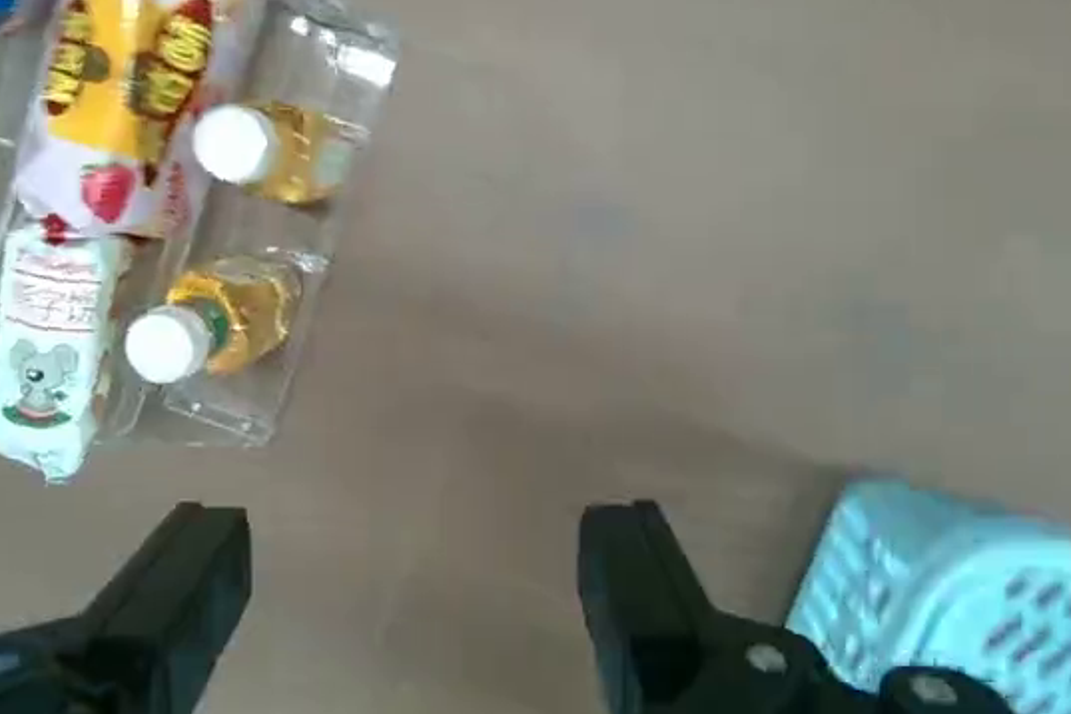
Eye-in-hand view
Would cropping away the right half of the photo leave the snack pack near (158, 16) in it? yes
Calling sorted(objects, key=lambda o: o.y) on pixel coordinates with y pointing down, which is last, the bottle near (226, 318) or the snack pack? the bottle
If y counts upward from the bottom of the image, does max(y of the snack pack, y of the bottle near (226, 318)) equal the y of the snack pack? yes
